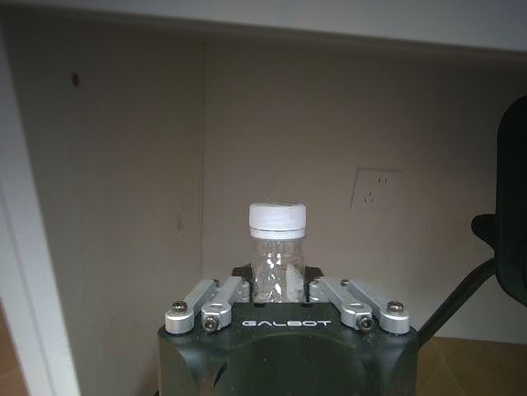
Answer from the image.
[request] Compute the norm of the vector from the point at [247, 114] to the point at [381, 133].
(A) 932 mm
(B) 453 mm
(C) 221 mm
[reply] (C)
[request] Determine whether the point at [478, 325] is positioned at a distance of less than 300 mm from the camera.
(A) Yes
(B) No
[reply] (B)
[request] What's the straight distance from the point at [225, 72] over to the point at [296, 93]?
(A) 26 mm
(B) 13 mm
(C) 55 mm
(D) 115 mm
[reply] (D)
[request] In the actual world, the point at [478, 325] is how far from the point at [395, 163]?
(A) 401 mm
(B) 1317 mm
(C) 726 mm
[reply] (A)
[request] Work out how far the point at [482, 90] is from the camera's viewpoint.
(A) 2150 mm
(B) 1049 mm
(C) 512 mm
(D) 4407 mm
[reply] (C)
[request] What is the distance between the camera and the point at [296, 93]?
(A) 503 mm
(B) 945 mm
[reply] (A)
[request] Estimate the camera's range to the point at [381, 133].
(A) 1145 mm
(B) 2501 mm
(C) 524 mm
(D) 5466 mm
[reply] (C)
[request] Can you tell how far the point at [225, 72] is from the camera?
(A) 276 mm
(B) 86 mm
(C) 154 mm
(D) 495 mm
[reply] (D)
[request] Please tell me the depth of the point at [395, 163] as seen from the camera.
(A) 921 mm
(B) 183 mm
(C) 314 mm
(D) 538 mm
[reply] (D)
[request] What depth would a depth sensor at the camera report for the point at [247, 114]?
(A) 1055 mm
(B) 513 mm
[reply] (B)
